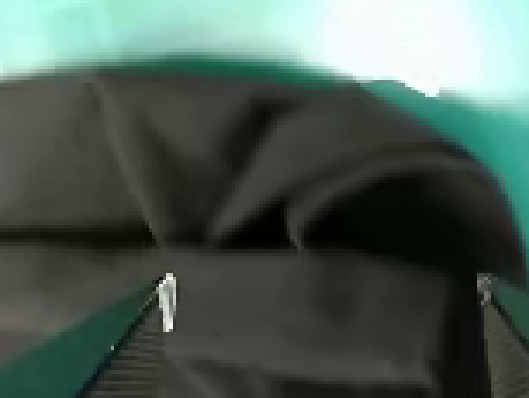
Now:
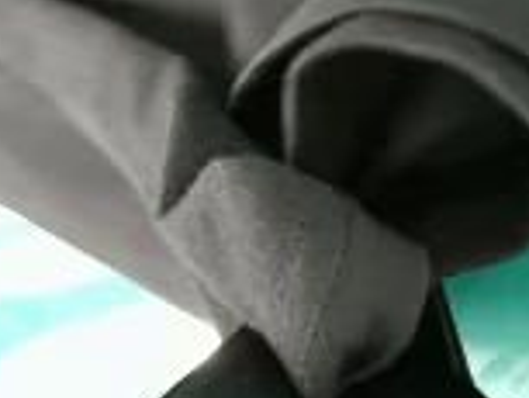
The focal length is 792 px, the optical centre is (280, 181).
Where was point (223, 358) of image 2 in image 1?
on the gripper
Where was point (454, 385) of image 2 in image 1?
on the gripper
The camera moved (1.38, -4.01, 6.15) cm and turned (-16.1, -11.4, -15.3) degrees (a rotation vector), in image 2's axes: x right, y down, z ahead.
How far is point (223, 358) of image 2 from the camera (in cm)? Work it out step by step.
Match in image 1: it moves with the camera, so can't triangulate
Estimated depth ~ 12.6 cm
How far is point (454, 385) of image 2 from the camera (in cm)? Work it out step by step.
Match in image 1: it moves with the camera, so can't triangulate
Estimated depth ~ 11.6 cm
